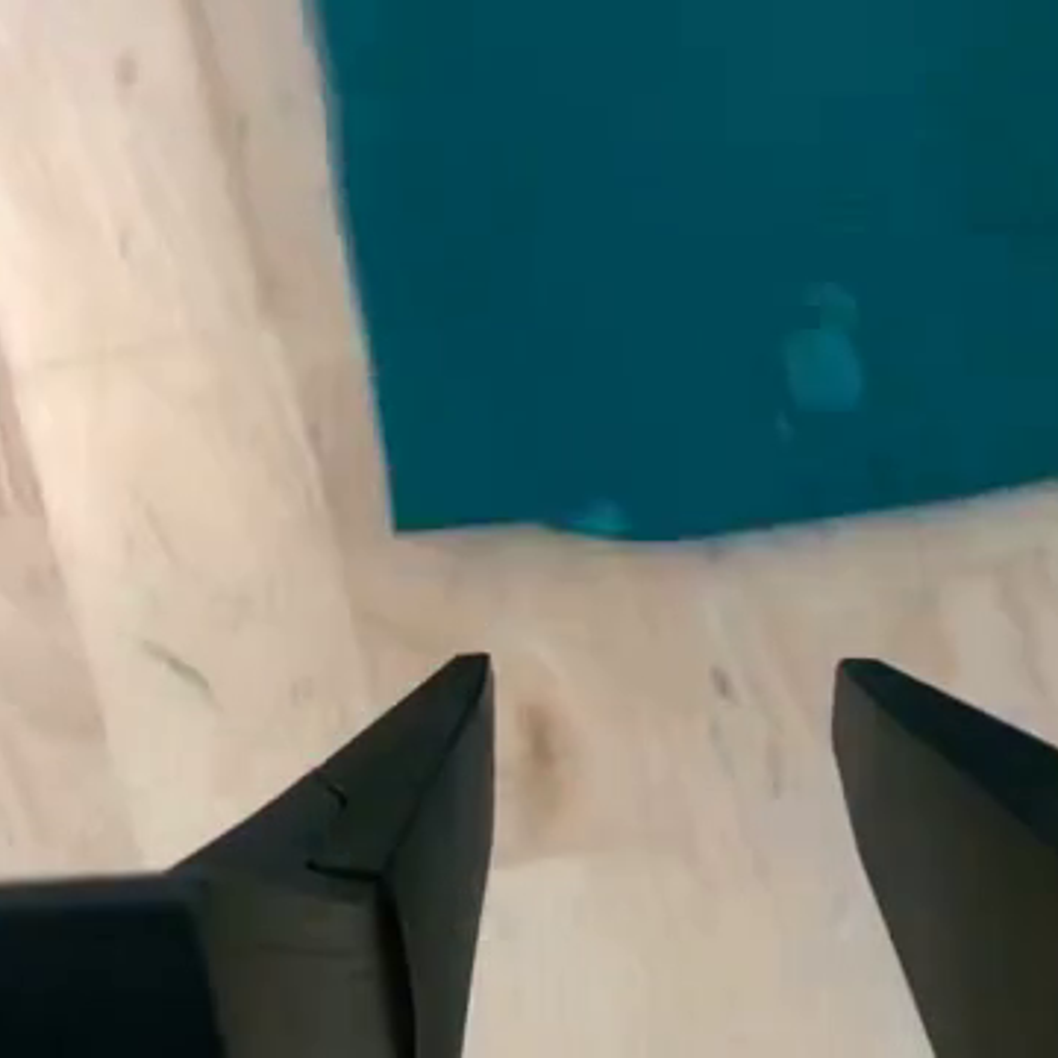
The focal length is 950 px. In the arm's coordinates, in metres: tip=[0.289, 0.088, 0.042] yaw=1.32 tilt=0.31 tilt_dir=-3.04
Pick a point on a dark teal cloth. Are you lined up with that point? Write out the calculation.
Dark teal cloth: at (809, 260)
Where the gripper would land: (686, 624)
Offset right in the image ≈ 0.018 m
Offset up in the image ≈ 0.059 m
Image right, in the arm's axes = (cos(yaw), sin(yaw)) = (cos(1.32), sin(1.32)) = (0.248, 0.969)
Image up, in the arm's axes = (-sin(yaw), cos(yaw)) = (-0.969, 0.248)
Move = offset right * image right + offset up * image up = 0.018 * (0.248, 0.969) + 0.059 * (-0.969, 0.248) = (-0.053, 0.032) m
Goal = tip + move = (0.289, 0.088) + (-0.053, 0.032) = (0.236, 0.120) m
Distance to move = sqrt((-0.053)^2 + 0.032^2) = 0.062 m
Lined up (within 0.02 m)? 0.062 >= 0.02, so no
